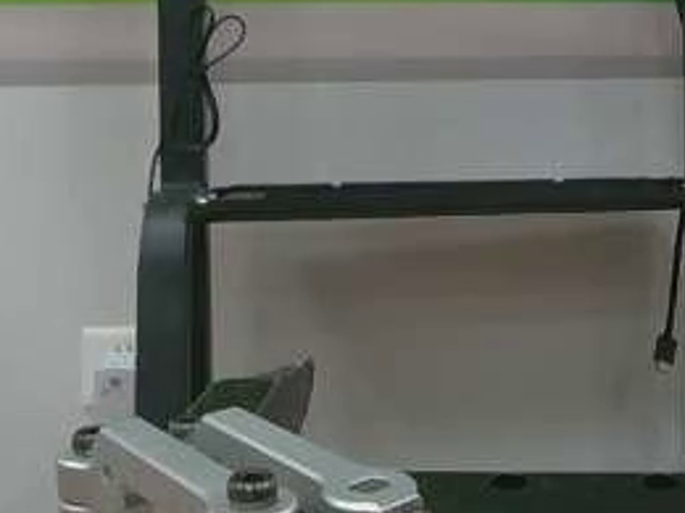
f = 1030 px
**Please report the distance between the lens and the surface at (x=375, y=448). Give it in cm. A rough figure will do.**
115cm.

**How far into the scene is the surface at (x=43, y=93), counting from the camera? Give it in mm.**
1115mm from the camera.

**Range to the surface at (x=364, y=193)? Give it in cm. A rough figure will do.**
Close to 83cm.

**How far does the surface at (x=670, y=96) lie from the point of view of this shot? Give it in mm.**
1091mm.

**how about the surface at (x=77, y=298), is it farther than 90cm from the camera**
yes

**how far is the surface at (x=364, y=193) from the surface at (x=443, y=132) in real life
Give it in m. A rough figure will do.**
Best guess: 0.30m.

